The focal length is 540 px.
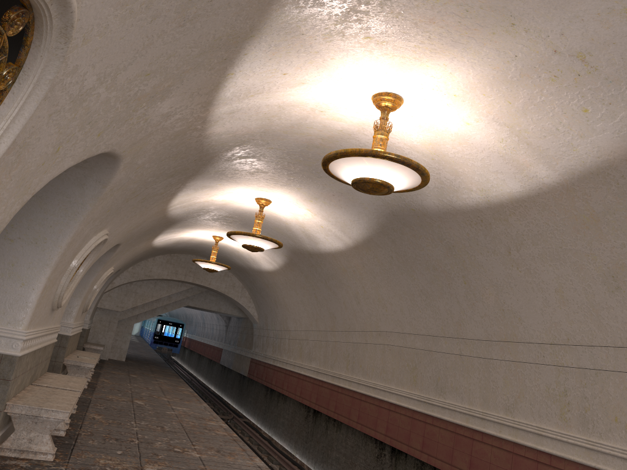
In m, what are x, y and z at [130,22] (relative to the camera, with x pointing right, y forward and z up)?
(-0.87, 2.58, 1.01)

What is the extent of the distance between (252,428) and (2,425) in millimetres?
11686

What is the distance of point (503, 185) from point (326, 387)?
799 cm

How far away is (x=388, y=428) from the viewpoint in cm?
934

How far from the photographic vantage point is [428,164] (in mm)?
6190

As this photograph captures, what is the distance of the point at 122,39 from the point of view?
105 inches

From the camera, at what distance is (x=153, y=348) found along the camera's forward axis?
38.5 metres

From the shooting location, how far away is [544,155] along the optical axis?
4980 mm

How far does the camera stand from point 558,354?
6021mm

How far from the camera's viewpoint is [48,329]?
23.8 ft

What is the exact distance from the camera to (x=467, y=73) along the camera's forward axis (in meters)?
4.47

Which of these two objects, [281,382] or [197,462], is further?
[281,382]

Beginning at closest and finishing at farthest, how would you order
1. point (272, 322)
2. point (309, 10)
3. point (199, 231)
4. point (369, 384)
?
point (309, 10)
point (369, 384)
point (199, 231)
point (272, 322)

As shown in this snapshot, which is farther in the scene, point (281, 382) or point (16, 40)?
point (281, 382)

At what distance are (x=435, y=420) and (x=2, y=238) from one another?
246 inches

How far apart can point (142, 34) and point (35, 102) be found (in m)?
0.82

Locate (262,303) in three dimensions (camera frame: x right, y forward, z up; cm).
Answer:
(-168, 1786, -225)

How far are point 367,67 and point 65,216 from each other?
10.8 feet

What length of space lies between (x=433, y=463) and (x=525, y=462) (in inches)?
75.1

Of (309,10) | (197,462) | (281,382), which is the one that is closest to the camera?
(309,10)

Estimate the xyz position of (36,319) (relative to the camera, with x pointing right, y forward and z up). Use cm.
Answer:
(-305, 598, -93)

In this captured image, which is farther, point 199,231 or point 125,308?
point 125,308

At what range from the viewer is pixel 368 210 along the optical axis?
26.8 feet
